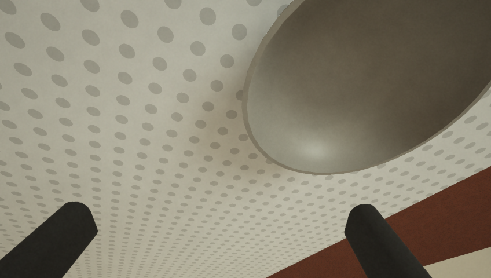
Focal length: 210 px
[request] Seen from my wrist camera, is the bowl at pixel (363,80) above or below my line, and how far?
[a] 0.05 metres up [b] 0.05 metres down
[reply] a
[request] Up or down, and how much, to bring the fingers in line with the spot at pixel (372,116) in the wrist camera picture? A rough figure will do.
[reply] 0.02 metres up
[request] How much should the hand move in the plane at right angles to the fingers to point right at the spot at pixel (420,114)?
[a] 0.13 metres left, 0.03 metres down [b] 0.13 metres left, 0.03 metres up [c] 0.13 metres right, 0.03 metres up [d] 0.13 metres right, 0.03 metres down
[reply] c
